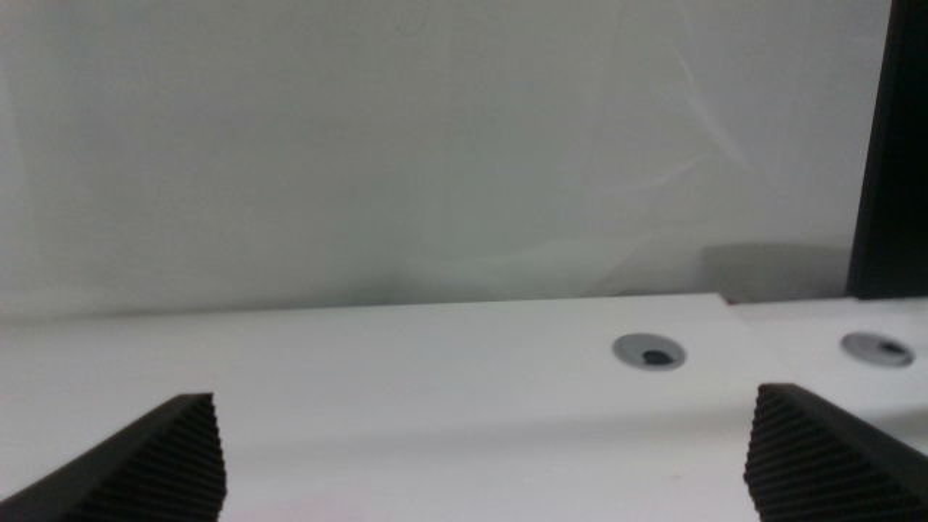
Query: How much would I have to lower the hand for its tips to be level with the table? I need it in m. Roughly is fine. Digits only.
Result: 0.18
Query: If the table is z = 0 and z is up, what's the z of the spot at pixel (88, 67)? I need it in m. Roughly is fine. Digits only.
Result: 0.21
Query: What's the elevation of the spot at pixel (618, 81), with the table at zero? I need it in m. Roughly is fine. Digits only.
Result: 0.20
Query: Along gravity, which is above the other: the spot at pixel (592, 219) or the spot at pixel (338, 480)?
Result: spot at pixel (592, 219)
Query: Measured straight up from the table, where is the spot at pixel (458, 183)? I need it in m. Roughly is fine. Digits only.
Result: 0.11
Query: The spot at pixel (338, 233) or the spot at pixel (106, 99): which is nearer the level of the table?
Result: spot at pixel (338, 233)
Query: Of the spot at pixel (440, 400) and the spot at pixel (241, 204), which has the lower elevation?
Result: spot at pixel (440, 400)
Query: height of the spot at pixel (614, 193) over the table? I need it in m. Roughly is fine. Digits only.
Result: 0.10
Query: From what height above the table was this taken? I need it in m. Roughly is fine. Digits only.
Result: 0.25
